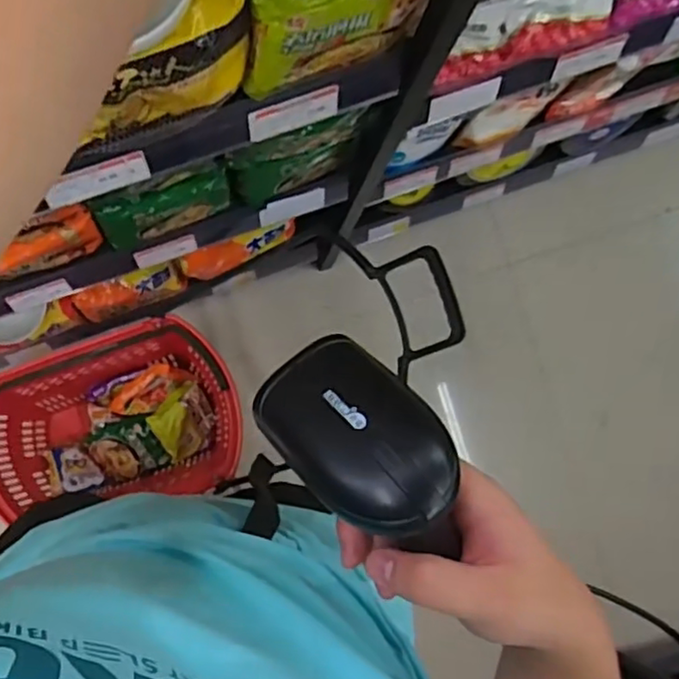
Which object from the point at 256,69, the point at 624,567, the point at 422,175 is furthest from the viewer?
the point at 624,567

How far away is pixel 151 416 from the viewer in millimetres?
1259

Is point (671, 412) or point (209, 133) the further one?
point (671, 412)

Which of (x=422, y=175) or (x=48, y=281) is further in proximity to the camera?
(x=422, y=175)

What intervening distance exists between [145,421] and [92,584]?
1.002 m

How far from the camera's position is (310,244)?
1.411 m

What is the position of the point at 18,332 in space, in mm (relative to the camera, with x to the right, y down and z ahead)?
(-590, -7, 1128)

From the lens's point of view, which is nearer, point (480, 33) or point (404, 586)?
point (404, 586)

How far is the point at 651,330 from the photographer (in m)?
1.581

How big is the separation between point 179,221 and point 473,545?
775 mm

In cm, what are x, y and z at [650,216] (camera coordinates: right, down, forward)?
(69.2, -25.4, 160.7)

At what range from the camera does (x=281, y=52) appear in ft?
2.102

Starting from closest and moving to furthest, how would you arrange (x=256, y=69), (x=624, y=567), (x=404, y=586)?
(x=404, y=586) → (x=256, y=69) → (x=624, y=567)

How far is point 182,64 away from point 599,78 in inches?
30.54

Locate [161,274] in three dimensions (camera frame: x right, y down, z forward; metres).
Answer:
(-0.347, -0.113, 1.232)

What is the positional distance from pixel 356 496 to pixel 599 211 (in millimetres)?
1484

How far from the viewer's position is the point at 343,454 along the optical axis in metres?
0.284

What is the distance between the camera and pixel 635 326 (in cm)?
159.8

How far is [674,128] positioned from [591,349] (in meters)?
0.491

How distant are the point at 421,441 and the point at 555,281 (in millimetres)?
1404

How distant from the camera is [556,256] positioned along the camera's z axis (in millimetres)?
1607

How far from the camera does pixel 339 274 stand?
1.661 m

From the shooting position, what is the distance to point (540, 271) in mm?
1605
